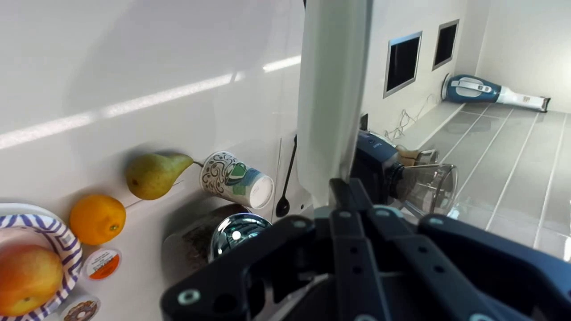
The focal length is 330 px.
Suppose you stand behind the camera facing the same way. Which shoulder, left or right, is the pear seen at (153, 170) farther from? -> right
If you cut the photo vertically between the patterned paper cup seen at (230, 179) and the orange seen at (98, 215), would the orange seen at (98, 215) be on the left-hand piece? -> yes
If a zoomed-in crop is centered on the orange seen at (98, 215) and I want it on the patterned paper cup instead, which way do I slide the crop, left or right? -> right
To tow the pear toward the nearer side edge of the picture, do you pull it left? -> yes
